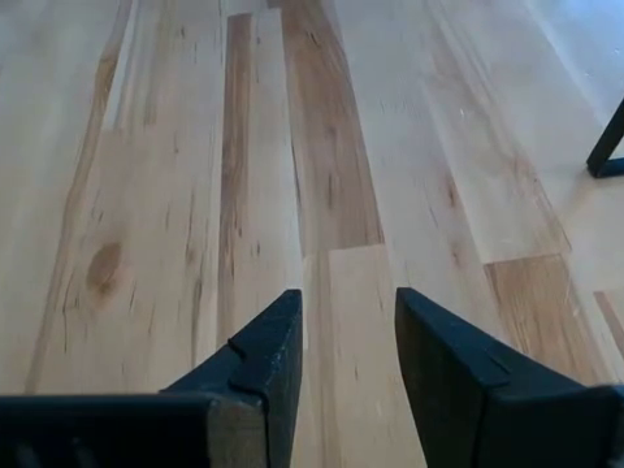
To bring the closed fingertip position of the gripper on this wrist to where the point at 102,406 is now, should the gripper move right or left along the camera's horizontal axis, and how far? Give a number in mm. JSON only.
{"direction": "left", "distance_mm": 28}

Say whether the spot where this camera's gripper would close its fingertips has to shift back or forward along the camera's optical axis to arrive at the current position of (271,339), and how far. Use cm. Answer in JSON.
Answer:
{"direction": "back", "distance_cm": 3.4}

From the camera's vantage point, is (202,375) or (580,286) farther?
(580,286)

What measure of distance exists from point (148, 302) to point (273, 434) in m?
0.172

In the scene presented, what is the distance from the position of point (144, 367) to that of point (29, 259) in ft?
0.347

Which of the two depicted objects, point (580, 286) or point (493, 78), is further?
point (493, 78)

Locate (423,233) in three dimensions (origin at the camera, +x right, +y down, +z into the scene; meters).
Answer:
(0.058, 0.000, 0.219)

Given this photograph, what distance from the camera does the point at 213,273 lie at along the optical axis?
0.221 metres

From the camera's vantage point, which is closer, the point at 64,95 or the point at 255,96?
the point at 255,96

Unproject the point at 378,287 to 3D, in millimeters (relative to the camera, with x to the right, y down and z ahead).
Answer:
(33, 26, 206)

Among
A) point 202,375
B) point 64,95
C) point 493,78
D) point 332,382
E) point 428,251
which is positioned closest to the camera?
point 202,375

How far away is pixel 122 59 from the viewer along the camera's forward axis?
33.3 centimetres

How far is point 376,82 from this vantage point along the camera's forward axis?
0.283m

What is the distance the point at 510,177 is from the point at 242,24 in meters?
0.239

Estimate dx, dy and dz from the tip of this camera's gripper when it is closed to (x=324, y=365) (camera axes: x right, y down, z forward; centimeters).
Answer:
(-0.5, 4.1, 8.1)

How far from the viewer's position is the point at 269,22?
33.3 centimetres

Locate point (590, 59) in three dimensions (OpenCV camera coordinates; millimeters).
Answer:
(179, -112, 269)

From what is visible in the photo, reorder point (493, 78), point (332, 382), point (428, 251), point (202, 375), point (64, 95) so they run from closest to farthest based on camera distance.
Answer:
point (202, 375) < point (332, 382) < point (428, 251) < point (493, 78) < point (64, 95)

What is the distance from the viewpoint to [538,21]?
294 mm

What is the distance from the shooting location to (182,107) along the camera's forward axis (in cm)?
29.3

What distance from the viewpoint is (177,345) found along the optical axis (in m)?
0.203

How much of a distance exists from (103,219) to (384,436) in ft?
0.641

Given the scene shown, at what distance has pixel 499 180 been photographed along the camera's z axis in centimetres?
23.0

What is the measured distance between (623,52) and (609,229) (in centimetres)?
14.0

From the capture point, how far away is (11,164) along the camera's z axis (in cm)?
28.4

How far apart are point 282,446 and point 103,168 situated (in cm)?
25.0

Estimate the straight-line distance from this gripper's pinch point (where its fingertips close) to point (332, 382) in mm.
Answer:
89
